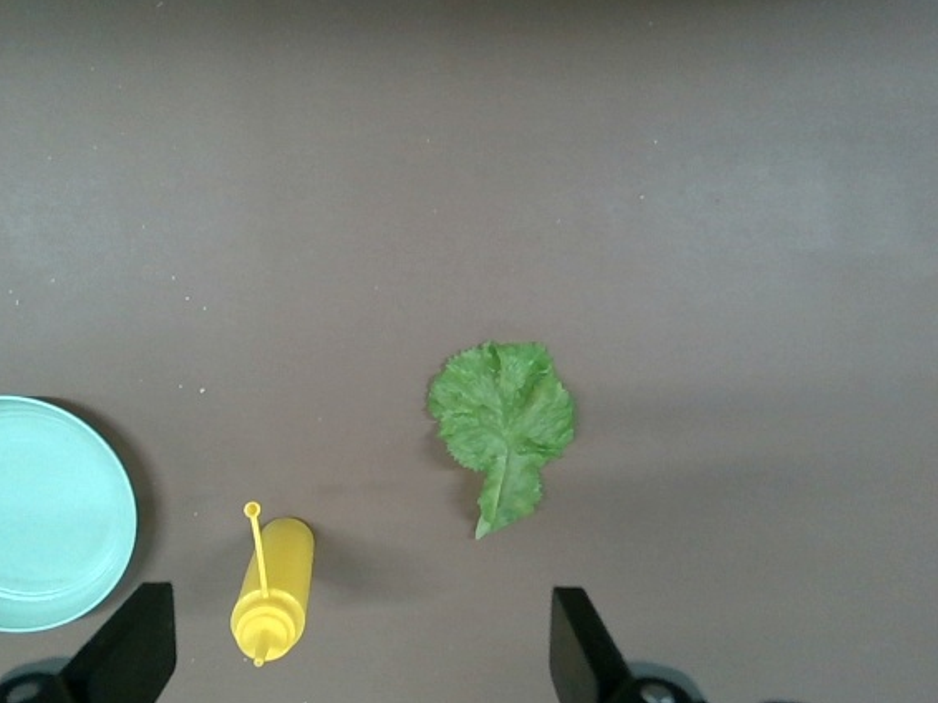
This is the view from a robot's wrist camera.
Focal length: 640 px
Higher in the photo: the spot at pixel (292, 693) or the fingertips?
the fingertips

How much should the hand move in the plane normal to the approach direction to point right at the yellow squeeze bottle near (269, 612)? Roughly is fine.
8 centimeters to the left, then 12 centimeters down

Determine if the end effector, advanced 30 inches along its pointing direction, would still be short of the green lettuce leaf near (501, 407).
nope

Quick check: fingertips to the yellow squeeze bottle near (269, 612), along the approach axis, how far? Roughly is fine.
about 23 centimeters

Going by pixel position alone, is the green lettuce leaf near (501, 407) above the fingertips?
yep

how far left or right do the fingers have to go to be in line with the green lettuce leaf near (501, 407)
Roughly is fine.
9 centimeters to the right

